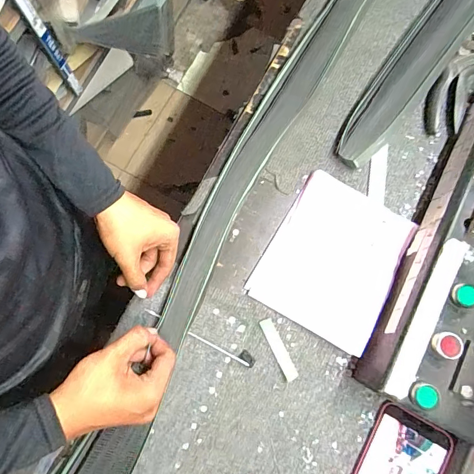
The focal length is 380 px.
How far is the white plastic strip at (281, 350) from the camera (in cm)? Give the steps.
Endpoints: (264, 319), (294, 381)
Actual size ≈ 9.0 cm
Size in the image = √((294 − 264)² + (381 − 319)²) = 69 px
Depth = focal length × actual size / size in the image = 380 × 9.0 / 69 = 49.6 cm
